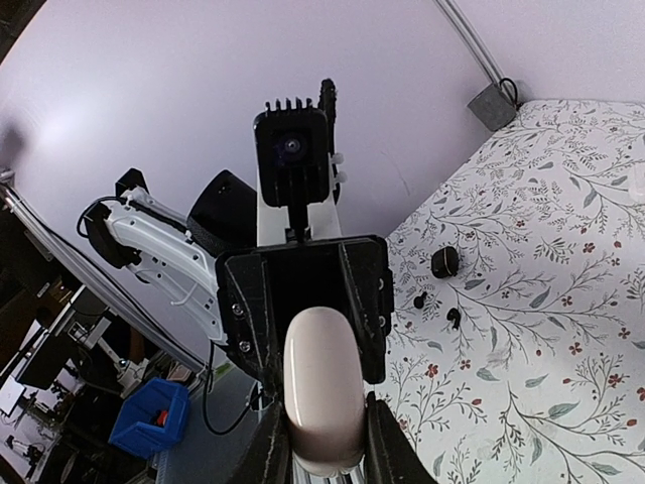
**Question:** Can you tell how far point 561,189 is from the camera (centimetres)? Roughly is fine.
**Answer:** roughly 43 cm

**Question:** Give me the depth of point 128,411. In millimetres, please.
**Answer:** roughly 767 mm

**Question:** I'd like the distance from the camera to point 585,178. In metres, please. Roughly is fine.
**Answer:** roughly 0.40 m

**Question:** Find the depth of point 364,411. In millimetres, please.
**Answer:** roughly 84 mm

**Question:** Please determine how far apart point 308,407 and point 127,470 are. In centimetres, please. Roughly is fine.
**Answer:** roughly 365 cm

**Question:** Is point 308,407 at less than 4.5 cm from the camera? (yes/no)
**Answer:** no

